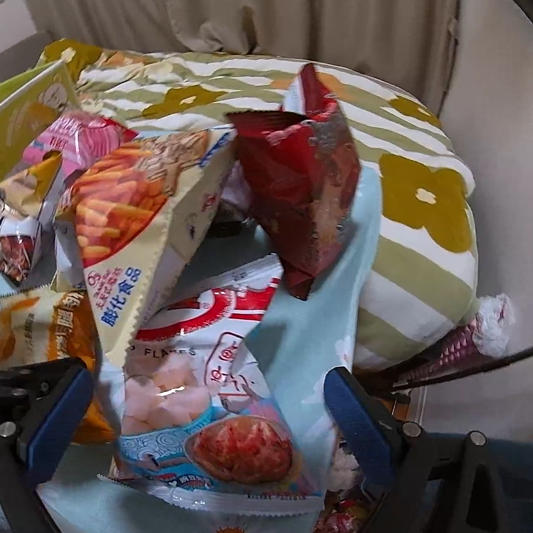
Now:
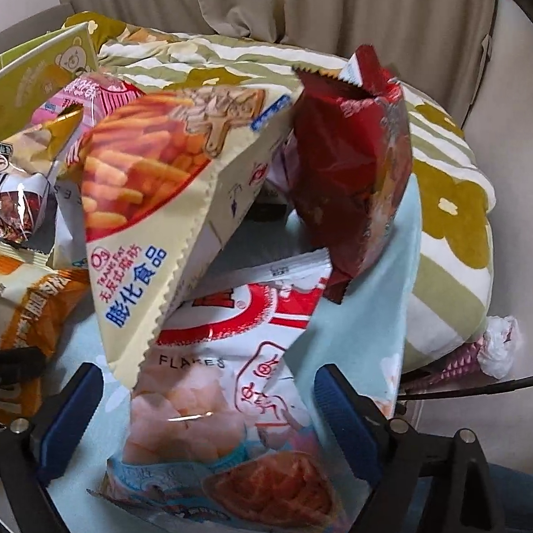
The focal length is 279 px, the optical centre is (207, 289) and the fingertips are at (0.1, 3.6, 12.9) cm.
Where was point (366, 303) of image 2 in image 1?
[327, 296]
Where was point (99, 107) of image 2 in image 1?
[83, 144]
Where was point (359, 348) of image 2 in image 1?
[319, 335]
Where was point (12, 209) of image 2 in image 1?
[10, 251]
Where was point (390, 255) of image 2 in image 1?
[350, 252]
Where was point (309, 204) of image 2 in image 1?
[266, 217]
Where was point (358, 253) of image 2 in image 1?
[312, 253]
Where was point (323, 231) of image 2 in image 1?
[281, 238]
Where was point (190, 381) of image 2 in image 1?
[168, 366]
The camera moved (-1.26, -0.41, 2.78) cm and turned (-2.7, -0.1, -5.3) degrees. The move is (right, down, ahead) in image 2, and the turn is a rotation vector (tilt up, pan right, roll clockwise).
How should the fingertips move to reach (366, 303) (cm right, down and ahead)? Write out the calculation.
In image 1: (327, 296)
Lens distortion: too large to triangulate
Depth by eye ≈ 13.9 cm
Right of the camera ≈ 8.9 cm
Down from the camera ≈ 0.8 cm
From the fingertips = (right, down, depth) − fingertips = (8.9, 0.8, 13.9) − (0.1, 3.6, 12.9) = (8.8, -2.8, 1.0) cm
Is that point where the fingertips would close? no
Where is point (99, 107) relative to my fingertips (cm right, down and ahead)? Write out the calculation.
In image 1: (83, 144)
Lens distortion: too large to triangulate
Depth by eye ≈ 19.8 cm
Right of the camera ≈ -9.8 cm
Down from the camera ≈ -16.4 cm
From the fingertips = (right, down, depth) − fingertips = (-9.8, -16.4, 19.8) − (0.1, 3.6, 12.9) = (-9.9, -20.0, 6.9) cm
Is that point where the fingertips would close? no
